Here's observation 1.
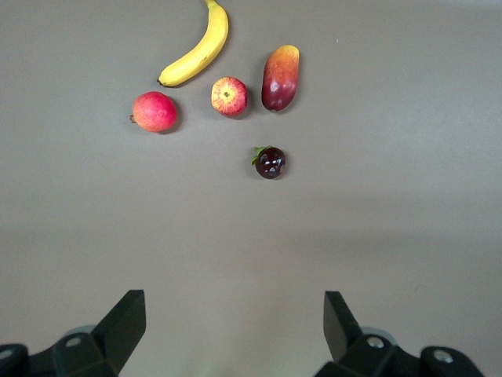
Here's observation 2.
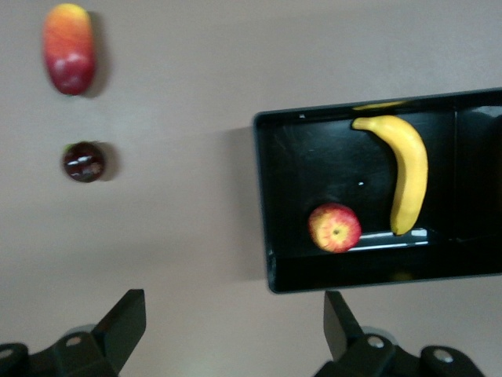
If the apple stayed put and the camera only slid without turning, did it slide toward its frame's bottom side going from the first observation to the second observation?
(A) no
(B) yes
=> A
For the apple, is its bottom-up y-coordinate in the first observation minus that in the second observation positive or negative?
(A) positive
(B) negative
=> A
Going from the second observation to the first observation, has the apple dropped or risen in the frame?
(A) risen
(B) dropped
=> A
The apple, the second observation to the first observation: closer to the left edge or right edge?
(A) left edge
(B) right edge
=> A
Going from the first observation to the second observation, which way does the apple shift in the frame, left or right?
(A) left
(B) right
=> B
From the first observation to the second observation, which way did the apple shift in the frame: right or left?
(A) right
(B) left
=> A
